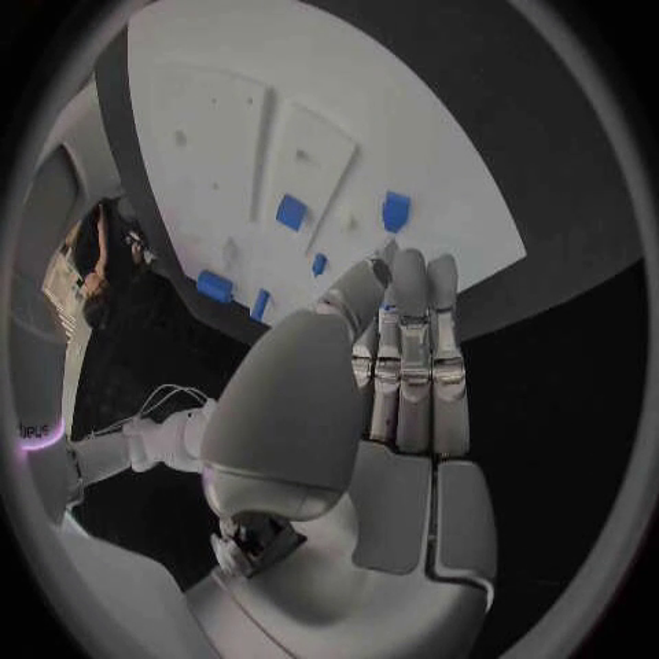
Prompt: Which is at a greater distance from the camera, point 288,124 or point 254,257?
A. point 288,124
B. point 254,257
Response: B. point 254,257

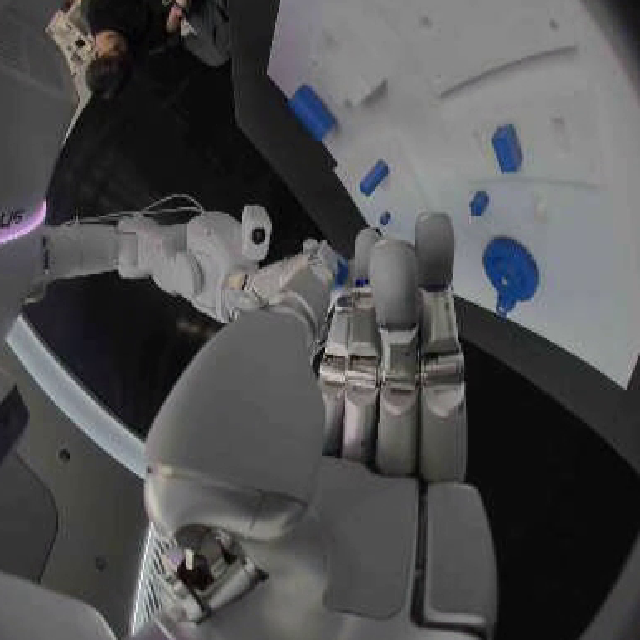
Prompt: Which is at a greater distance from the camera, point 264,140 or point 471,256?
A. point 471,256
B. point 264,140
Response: B. point 264,140

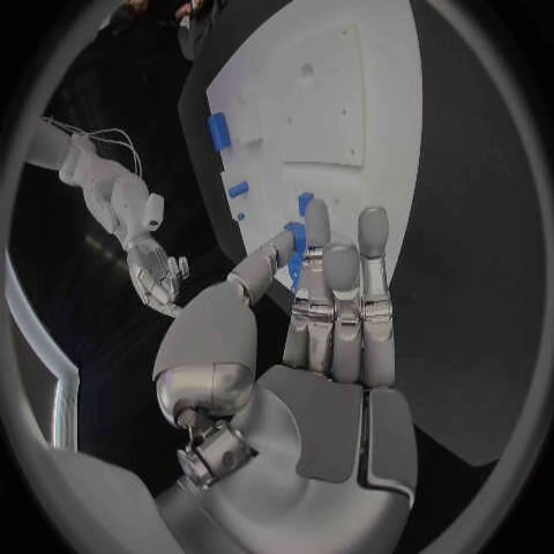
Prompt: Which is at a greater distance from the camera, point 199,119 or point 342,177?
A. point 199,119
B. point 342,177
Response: A. point 199,119

